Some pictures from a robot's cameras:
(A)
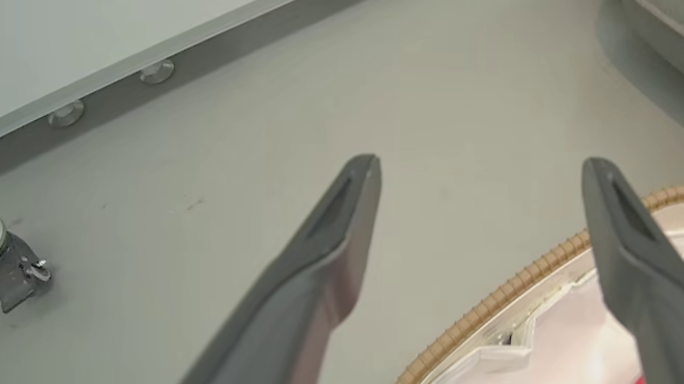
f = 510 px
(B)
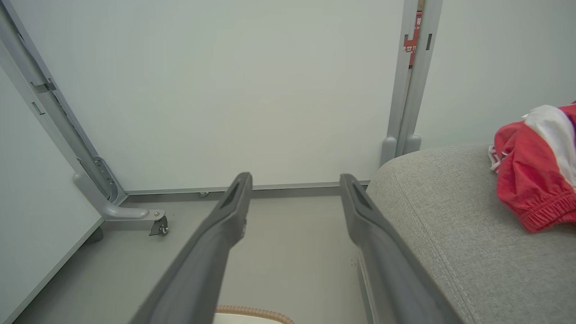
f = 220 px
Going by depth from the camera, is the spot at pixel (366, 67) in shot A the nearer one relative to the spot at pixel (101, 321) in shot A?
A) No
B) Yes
A) No
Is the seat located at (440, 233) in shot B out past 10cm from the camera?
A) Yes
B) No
A) Yes
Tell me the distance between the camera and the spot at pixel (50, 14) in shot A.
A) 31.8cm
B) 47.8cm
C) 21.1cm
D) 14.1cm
B) 47.8cm
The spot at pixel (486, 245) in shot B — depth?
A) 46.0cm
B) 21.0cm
B) 21.0cm
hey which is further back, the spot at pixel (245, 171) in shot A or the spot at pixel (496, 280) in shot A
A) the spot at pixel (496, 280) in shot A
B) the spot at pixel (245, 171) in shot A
B) the spot at pixel (245, 171) in shot A
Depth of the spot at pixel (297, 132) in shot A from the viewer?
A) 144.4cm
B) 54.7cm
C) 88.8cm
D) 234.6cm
B) 54.7cm
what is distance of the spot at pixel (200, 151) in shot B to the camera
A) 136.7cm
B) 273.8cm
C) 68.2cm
C) 68.2cm
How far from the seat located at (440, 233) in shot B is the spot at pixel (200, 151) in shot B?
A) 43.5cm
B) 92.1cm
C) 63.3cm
C) 63.3cm
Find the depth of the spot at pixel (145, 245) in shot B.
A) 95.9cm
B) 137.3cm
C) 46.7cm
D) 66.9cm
D) 66.9cm
